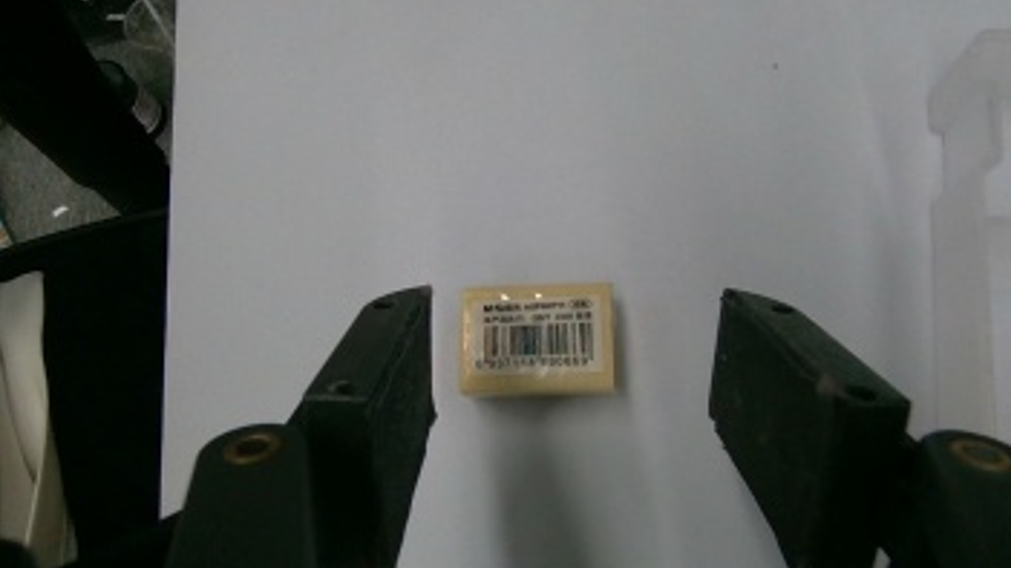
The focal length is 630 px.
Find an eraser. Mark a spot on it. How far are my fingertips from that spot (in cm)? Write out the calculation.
Where the fingertips would meet: pixel (561, 324), depth ≈ 11.2 cm
Eraser: pixel (537, 327), depth ≈ 13.1 cm
Forward = object depth - fingertip depth = 13.1 - 11.2 = 1.9 cm
Right of the fingertips ≈ -0.4 cm
Down from the fingertips ≈ 0.2 cm
Straight-line distance = √(forward² + right² + down²) = √(1.9² + (-0.4)² + 0.2²) = 2.0 cm
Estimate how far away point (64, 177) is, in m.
0.999
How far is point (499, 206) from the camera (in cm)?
15.4
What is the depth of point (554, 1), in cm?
16.9
